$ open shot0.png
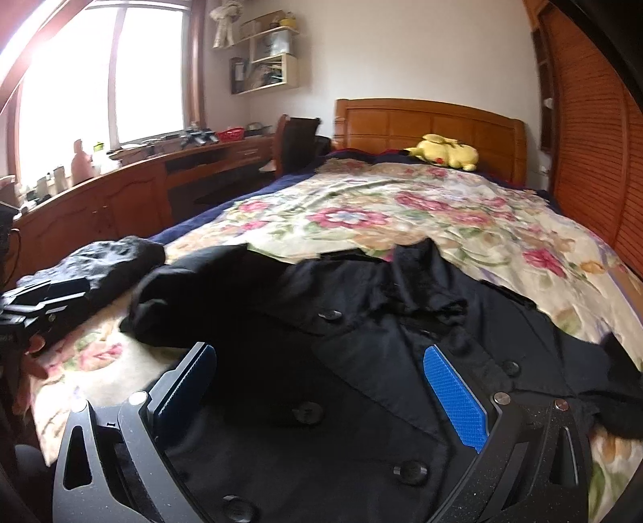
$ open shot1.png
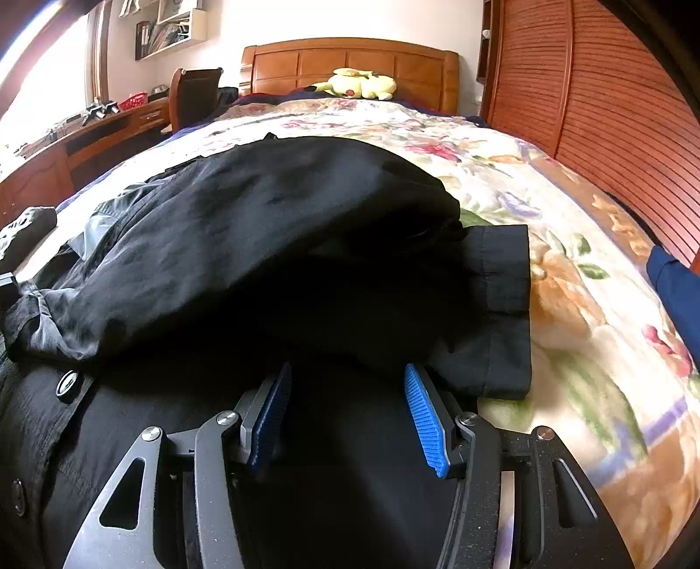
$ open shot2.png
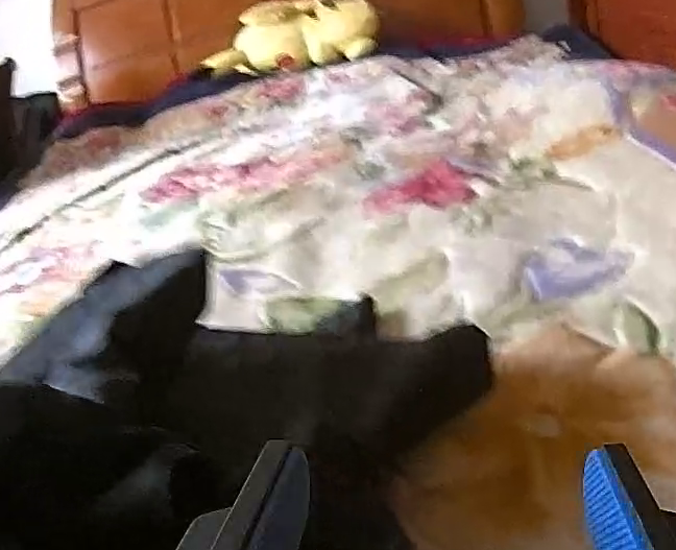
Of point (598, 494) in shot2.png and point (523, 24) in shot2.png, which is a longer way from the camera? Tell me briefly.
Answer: Probably point (523, 24) in shot2.png.
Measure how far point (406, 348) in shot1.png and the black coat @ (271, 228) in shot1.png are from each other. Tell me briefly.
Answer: Around 82 millimetres, point to point.
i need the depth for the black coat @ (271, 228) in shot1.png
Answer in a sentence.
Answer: It's about 111 millimetres away.
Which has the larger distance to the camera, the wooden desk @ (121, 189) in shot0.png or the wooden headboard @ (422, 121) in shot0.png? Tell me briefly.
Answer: The wooden headboard, by depth.
